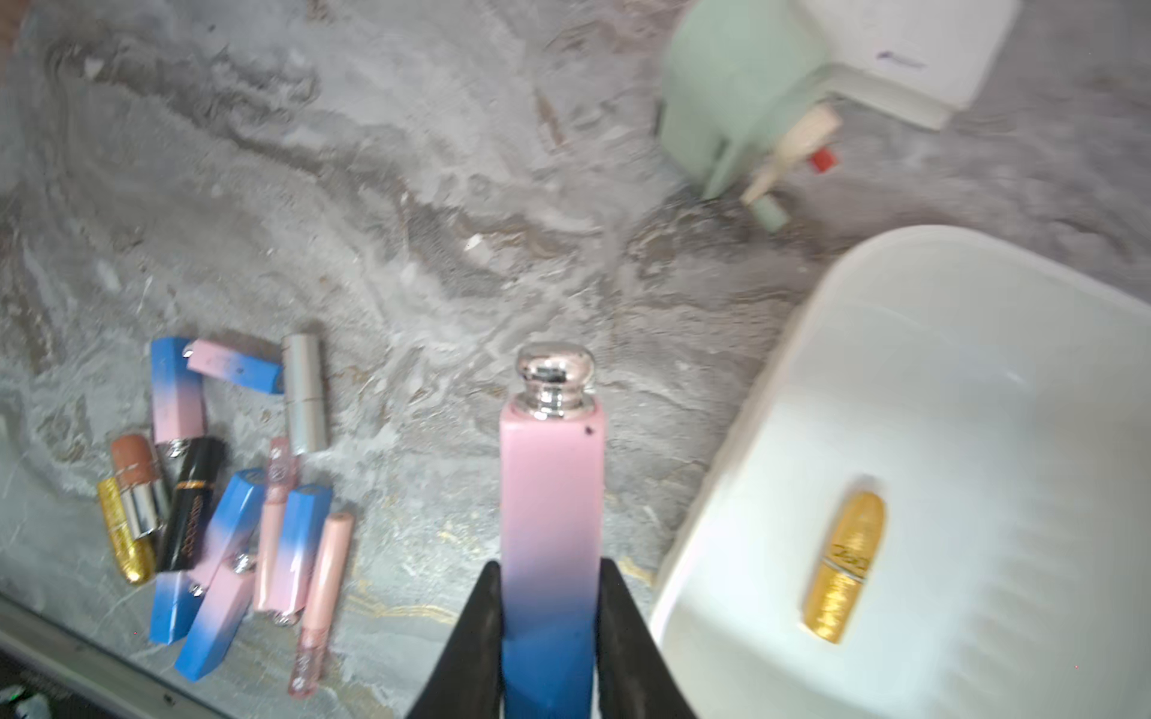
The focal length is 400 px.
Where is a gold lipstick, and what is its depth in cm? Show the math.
Pixel: (846, 561)
Endpoints: (816, 634), (872, 491)
Apparent size = √((872 − 816)² + (634 − 491)²) = 154 px
Actual size ≈ 7.8 cm
Depth = focal length × actual size ÷ apparent size = 400 × 7.8 ÷ 154 = 20.3 cm
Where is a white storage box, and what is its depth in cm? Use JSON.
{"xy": [965, 372], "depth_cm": 22.6}
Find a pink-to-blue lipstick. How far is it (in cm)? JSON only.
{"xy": [551, 498], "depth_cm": 7.3}
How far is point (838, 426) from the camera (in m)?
0.23
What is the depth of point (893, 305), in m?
0.23
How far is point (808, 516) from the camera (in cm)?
22.8
